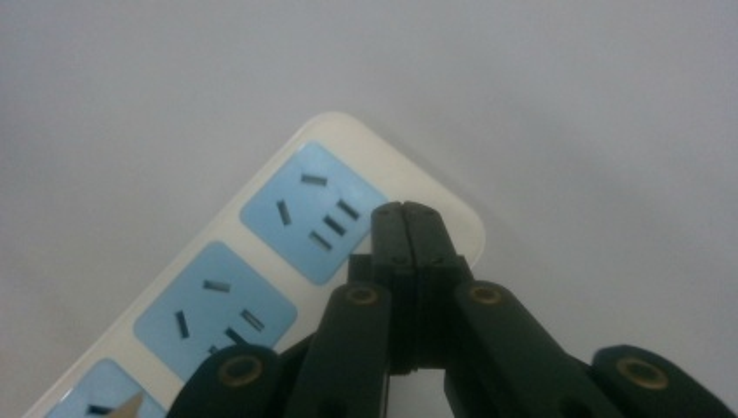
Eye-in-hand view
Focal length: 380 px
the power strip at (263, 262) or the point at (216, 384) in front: The point at (216, 384).
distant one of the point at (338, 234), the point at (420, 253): The point at (338, 234).
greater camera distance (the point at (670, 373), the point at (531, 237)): The point at (531, 237).
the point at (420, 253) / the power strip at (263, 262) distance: 5.1 centimeters.
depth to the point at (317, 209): 11.7 centimeters.
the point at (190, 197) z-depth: 14.5 centimeters.
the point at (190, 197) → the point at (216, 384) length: 10.6 centimeters.
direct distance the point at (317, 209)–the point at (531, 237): 8.6 centimeters.
